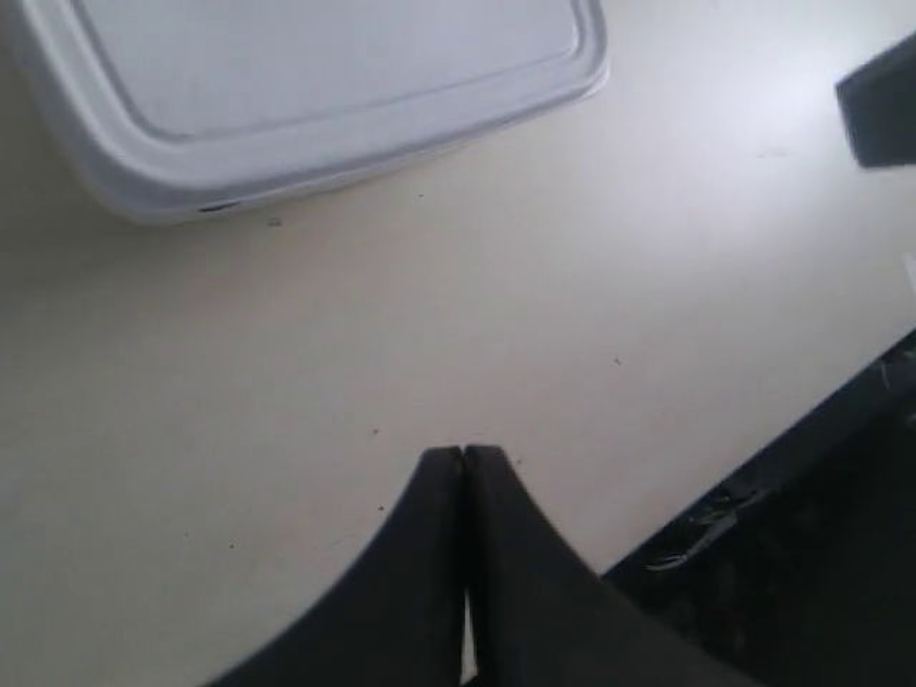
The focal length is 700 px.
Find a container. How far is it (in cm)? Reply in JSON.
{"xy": [329, 86], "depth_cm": 20.5}
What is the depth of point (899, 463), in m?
0.412
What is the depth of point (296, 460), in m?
0.247
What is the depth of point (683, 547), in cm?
33.0
